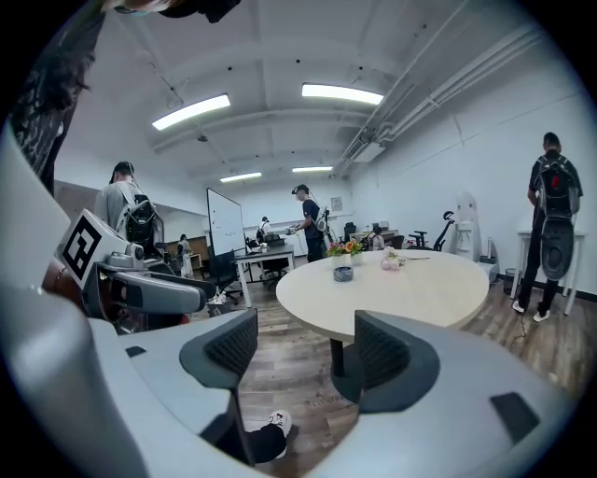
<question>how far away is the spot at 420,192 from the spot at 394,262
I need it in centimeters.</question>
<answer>Somewhere around 312.6 cm.</answer>
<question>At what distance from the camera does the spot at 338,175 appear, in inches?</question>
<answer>218.3 in from the camera.</answer>
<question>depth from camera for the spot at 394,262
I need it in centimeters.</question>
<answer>Around 61.0 cm.</answer>
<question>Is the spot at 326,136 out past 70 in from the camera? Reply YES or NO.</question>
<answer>YES</answer>
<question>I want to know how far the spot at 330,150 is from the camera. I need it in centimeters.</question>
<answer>Approximately 411.6 cm.</answer>
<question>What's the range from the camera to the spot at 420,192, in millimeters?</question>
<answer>Depth: 2492 mm.</answer>
